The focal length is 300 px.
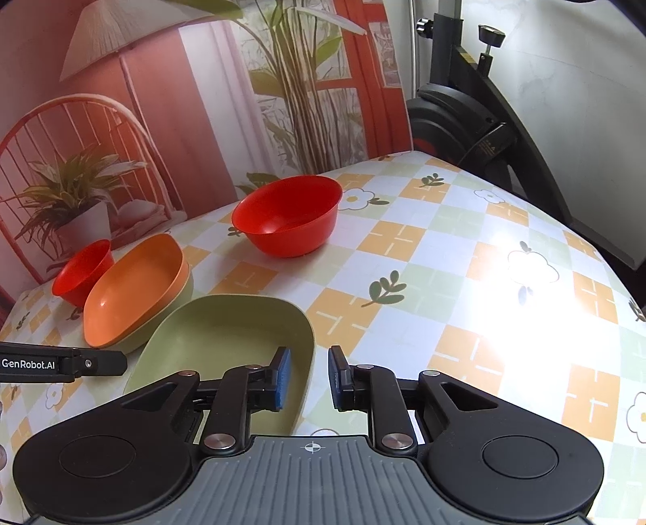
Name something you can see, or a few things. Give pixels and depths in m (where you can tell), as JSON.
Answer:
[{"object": "cloth", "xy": [521, 291], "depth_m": 0.221}, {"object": "green plate", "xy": [226, 335], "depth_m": 0.251}, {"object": "black exercise bike", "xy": [477, 120], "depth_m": 0.487}, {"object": "printed backdrop", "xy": [169, 120], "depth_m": 0.451}, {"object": "plain white wall", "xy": [585, 81]}]

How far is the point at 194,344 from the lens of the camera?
0.829 feet

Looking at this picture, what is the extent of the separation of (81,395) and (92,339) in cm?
6.6

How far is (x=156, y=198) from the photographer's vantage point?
54.3cm

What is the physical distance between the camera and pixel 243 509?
38mm

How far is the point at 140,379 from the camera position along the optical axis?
7.91 inches

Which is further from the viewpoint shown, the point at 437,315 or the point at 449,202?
the point at 449,202

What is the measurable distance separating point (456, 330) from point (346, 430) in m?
0.113

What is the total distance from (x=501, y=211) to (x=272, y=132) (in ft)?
1.417

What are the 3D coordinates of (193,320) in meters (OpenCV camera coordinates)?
(-0.104, 0.034, 0.257)

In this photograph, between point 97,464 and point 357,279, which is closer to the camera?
point 97,464

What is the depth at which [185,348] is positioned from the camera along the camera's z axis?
24.9 centimetres

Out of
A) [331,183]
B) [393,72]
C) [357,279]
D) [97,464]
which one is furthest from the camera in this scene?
[393,72]

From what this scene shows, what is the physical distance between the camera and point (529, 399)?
158 millimetres

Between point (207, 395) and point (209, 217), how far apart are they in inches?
16.14

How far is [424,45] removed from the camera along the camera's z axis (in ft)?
2.373

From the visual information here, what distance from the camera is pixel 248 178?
1.894ft

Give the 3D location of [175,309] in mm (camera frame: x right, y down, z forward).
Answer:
(-131, 27, 273)
